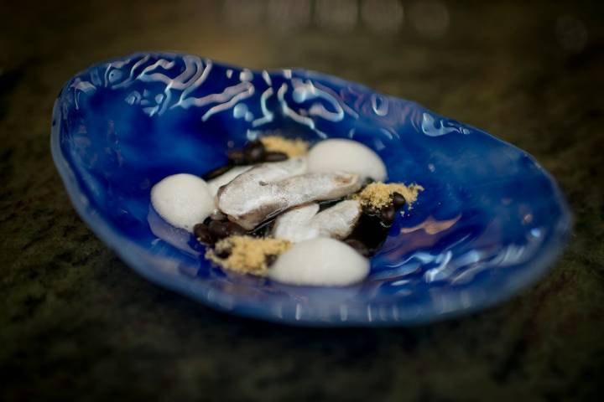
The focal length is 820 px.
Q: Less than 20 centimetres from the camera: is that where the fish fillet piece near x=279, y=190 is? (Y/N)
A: N.
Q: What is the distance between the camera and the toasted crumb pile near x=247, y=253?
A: Roughly 34.2 centimetres.
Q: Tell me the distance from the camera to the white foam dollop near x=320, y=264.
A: Roughly 33.1 centimetres.
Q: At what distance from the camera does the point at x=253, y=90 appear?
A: Roughly 43.9 centimetres.
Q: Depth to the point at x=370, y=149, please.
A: Roughly 42.2 centimetres.
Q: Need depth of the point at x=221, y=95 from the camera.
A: Roughly 43.3 centimetres.
